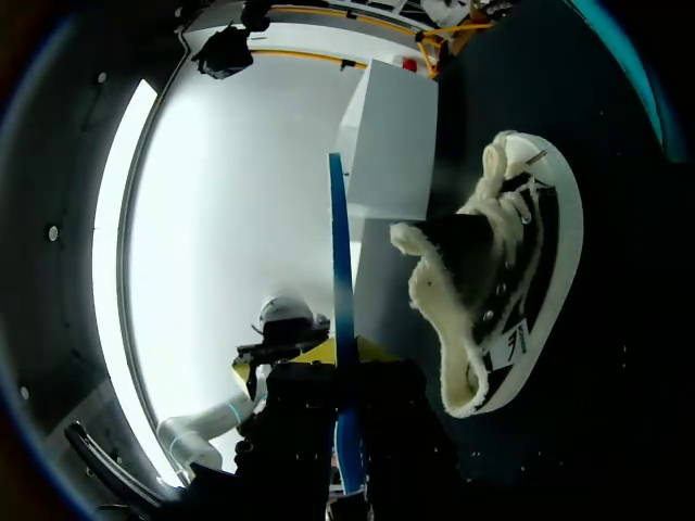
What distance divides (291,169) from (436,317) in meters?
1.543

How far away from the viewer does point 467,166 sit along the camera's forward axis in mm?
266

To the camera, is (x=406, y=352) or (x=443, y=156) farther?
(x=406, y=352)

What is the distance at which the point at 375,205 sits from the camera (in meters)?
0.352

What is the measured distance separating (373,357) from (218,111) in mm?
1970

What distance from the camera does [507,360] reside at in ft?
0.398

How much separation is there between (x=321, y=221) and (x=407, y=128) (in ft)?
4.211

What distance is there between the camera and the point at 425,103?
13.18 inches

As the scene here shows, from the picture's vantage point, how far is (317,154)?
1.518 metres

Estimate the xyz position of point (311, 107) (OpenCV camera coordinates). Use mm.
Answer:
(-280, -1125, 1451)

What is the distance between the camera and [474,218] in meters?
0.127

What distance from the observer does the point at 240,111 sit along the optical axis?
134.4cm

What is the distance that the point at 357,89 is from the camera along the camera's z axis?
42.8cm

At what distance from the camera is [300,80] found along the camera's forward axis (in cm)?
139.3

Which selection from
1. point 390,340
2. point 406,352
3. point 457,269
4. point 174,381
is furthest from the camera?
point 174,381

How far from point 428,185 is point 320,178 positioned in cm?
130.3

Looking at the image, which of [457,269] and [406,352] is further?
[406,352]

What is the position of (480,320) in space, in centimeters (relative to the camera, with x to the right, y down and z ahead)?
(7.7, 3.7, 11.4)

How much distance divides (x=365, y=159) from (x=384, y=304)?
305 millimetres

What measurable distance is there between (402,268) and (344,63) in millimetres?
1277

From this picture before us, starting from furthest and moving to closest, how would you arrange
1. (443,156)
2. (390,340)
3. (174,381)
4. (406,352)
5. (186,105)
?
(174,381)
(186,105)
(390,340)
(406,352)
(443,156)

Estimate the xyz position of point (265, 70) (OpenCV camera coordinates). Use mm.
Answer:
(-680, -1541, 1323)

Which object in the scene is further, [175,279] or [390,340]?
[175,279]
